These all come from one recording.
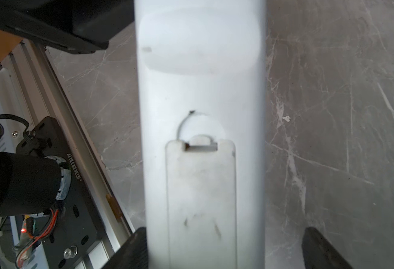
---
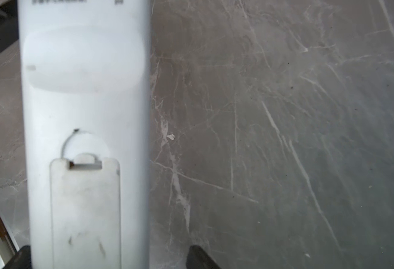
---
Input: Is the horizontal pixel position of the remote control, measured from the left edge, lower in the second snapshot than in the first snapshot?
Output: yes
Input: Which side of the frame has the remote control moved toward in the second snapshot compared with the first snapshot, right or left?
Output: left
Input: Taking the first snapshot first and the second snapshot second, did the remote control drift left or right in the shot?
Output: left
